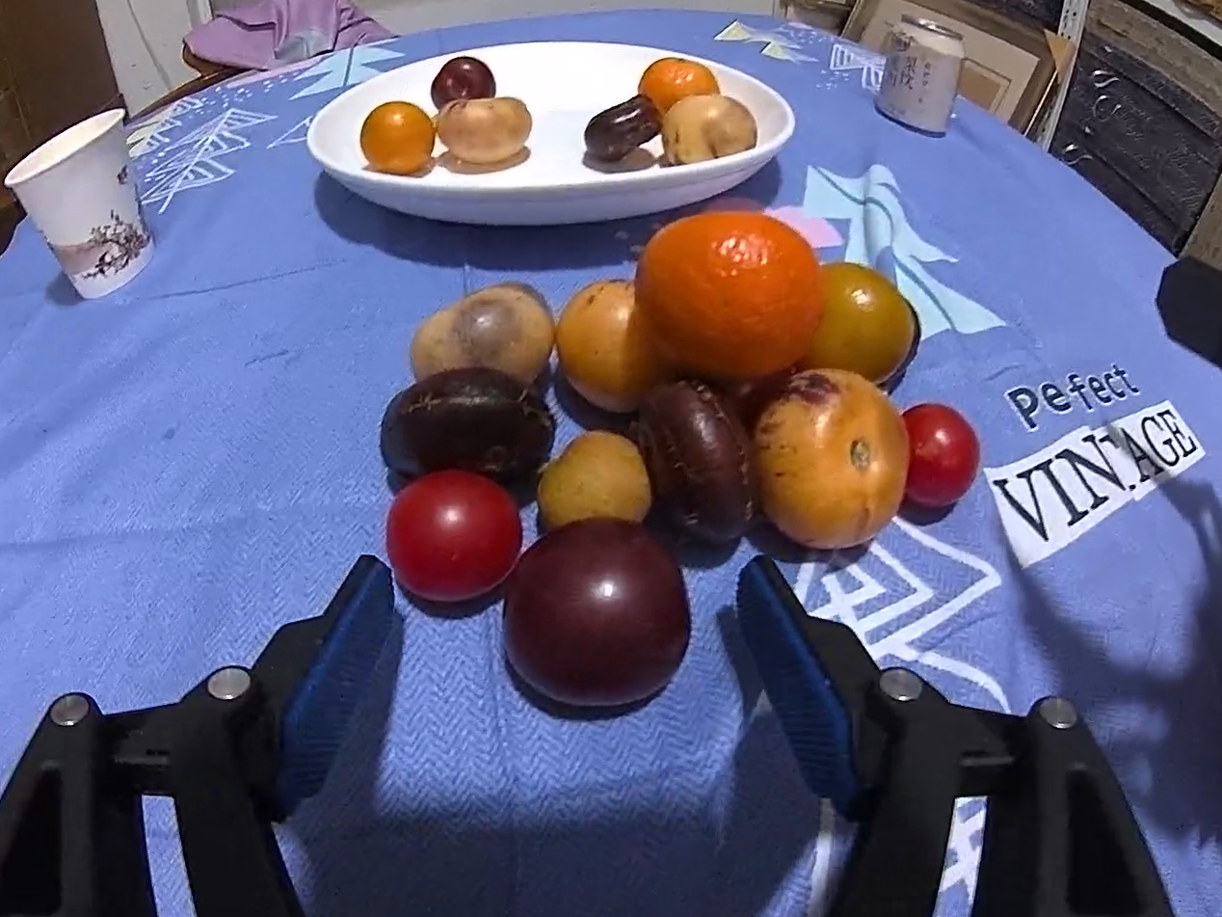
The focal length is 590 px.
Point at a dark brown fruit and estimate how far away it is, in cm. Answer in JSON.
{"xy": [596, 614], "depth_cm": 10.2}
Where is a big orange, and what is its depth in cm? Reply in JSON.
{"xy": [729, 296], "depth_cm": 11.9}
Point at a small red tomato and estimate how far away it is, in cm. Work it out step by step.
Position in the image: (451, 531)
Edges: (386, 536), (520, 536)
Apparent span = 520 − 386 = 134 px
Real span ≈ 3.0 cm
Depth = focal length × real span ÷ apparent span = 590 × 3.0 ÷ 134 = 13.2 cm
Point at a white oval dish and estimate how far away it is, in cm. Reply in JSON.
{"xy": [563, 83], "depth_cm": 36.0}
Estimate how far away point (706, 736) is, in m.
0.12
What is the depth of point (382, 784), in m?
0.11
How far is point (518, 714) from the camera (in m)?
0.12
